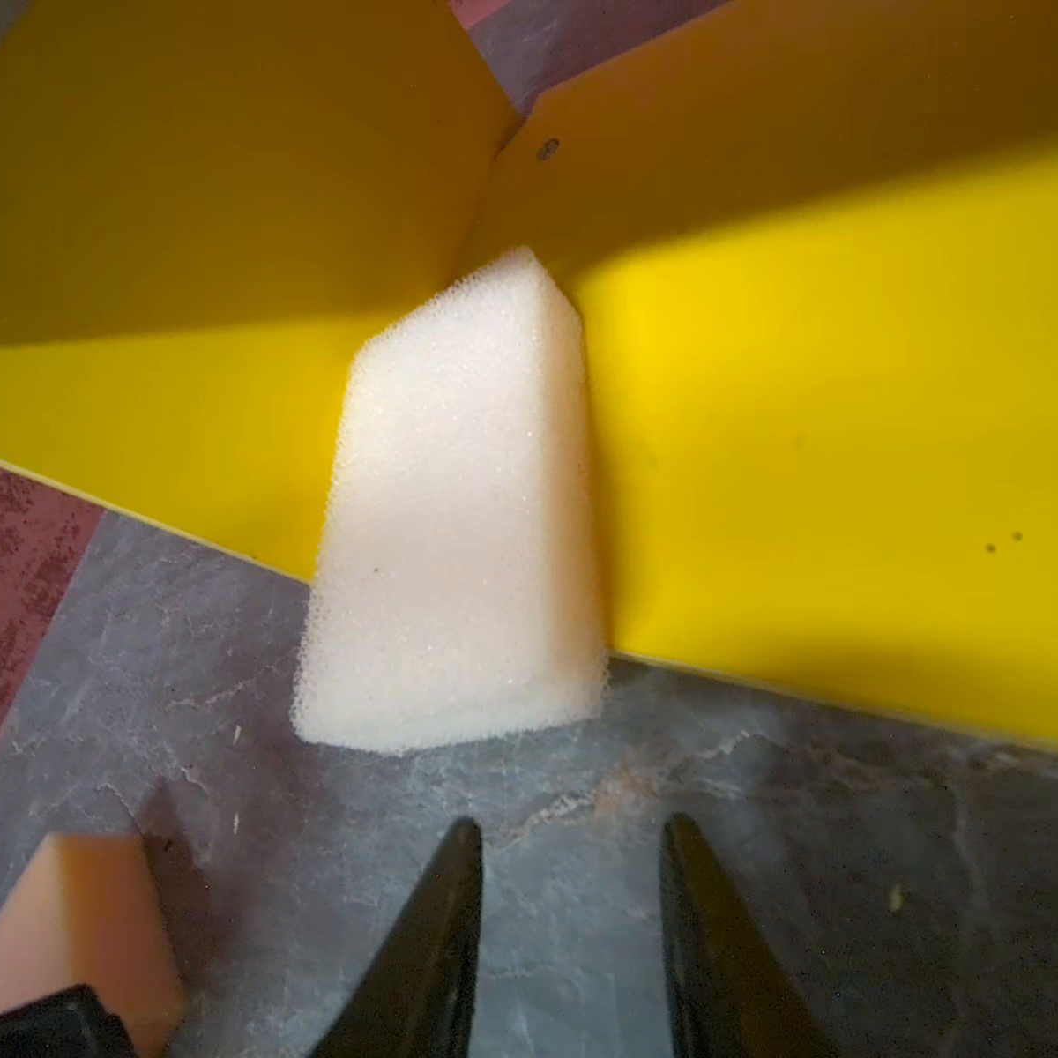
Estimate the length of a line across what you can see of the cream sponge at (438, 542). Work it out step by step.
Real size ≈ 11.2 cm
Edge pixels: (420, 307), (454, 744)
Size in the image = √((454 − 420)² + (744 − 307)²) = 438 px
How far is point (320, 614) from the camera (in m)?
0.15
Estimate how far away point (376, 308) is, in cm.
19.7
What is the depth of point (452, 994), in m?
0.08
